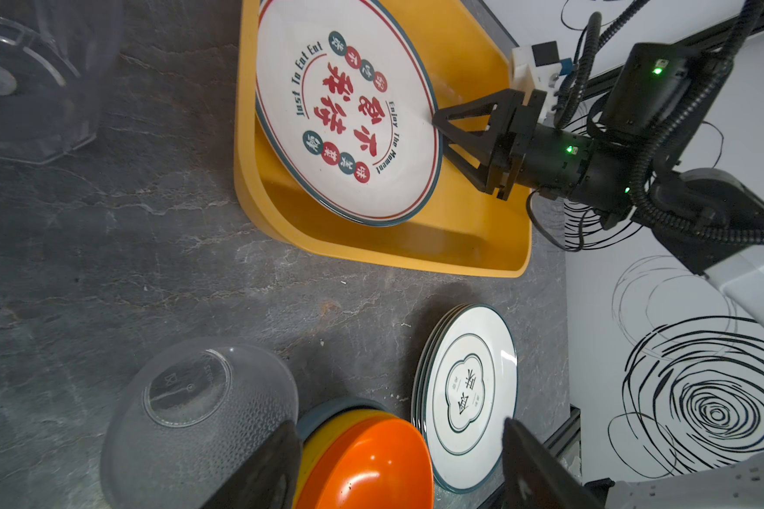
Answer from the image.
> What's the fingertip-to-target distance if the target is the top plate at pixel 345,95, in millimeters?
It's 260 mm.
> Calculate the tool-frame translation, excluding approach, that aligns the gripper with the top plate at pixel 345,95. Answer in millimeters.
Aligning the claw with the top plate at pixel 345,95 in the end effector's frame takes 46 mm to the left and 98 mm up.
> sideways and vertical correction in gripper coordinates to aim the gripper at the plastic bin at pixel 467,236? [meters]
Move the gripper 0.096 m to the right and 0.060 m down.
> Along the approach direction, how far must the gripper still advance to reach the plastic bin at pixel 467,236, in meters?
Close to 0.317 m.
